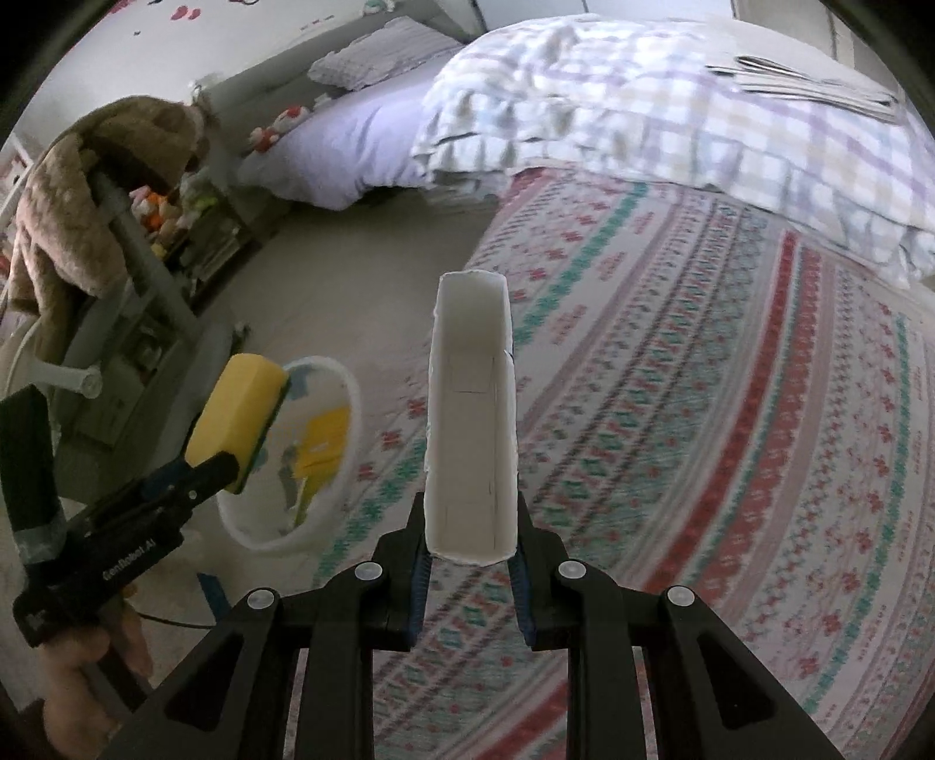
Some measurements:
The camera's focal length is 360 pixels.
**What's the minimum gripper opening that fits around the white paper box? (in m) Tell me briefly.**
Somewhere near 0.023 metres.

**How much is the distance from the white paper box near (472,460) to the patterned bedspread near (729,399)? (in m) Tell me briefly.**
0.185 metres

**Compare the depth of the white paper box and the yellow sponge near (248,394). Which is farther? Tell me briefly.**
the yellow sponge

